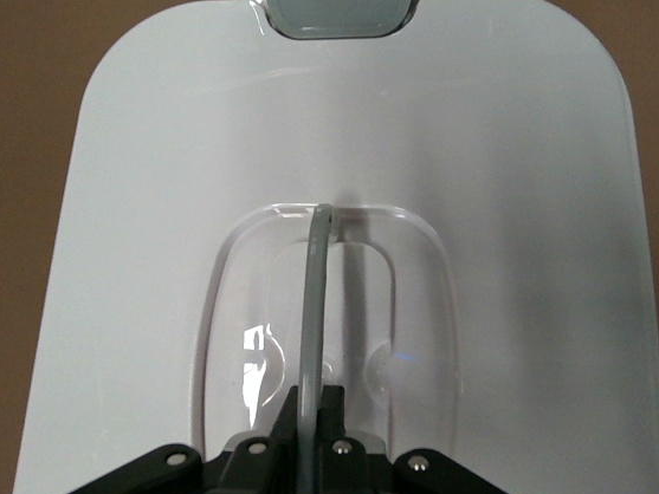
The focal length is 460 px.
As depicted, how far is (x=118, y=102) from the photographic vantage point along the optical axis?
0.253 meters

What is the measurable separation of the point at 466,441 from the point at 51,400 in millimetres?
191

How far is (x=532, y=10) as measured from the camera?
23.8cm

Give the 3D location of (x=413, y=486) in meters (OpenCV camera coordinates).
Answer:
(0.019, 0.054, 0.103)

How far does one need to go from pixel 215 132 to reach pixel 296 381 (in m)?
0.133

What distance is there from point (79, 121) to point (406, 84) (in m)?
0.179

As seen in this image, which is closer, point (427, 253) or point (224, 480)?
point (224, 480)

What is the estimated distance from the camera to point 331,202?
8.85 inches

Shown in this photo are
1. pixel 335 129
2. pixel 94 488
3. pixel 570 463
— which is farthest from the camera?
pixel 335 129

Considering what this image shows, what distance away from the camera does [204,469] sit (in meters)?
0.114

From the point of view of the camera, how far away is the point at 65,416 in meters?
0.216

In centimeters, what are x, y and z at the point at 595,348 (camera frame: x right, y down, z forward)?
(11.7, 4.5, 19.8)

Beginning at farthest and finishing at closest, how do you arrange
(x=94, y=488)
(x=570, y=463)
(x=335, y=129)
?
(x=335, y=129) > (x=570, y=463) > (x=94, y=488)

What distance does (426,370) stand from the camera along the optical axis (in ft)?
0.657

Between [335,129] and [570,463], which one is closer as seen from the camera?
[570,463]

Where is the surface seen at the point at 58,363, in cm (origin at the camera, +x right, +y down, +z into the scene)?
(-13.0, 5.6, 22.3)

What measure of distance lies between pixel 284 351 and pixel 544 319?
0.118m

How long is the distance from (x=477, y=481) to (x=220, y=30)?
251 millimetres

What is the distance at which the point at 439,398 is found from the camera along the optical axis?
0.647 feet

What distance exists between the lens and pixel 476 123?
22.7 cm

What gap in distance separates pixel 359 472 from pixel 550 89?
0.682ft

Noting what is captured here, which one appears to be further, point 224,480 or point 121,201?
point 121,201

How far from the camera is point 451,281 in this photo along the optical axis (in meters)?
0.210
